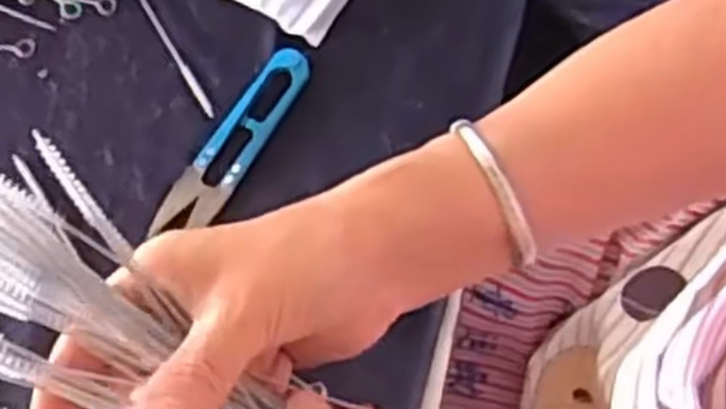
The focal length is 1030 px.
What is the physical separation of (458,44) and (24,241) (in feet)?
0.89

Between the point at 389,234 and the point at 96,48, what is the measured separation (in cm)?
26.9

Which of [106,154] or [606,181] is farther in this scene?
[106,154]

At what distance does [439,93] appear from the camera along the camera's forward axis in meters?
0.52

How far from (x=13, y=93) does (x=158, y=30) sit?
0.09 meters

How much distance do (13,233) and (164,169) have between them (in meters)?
0.20

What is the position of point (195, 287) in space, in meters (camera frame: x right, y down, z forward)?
(-0.057, 0.028, 0.352)

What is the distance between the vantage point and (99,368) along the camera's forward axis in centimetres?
33.3

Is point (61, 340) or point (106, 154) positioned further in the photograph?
point (106, 154)

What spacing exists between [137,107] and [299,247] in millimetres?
227

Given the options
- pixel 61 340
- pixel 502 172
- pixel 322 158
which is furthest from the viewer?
pixel 322 158

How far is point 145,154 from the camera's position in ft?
1.74

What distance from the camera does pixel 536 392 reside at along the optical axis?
55.6 centimetres

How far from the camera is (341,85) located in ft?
1.74

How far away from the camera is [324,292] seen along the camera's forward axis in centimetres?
34.7

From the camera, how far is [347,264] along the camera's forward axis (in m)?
0.35

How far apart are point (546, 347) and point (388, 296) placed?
214 mm

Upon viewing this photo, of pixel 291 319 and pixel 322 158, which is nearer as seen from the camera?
pixel 291 319

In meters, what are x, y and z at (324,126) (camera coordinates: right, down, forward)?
(-0.019, -0.040, 0.526)

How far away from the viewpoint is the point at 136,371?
33.9 cm

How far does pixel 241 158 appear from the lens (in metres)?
0.53

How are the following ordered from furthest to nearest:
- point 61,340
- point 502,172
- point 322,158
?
point 322,158, point 502,172, point 61,340

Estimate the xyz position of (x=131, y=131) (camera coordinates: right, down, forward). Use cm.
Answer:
(-12.0, -3.8, 53.8)
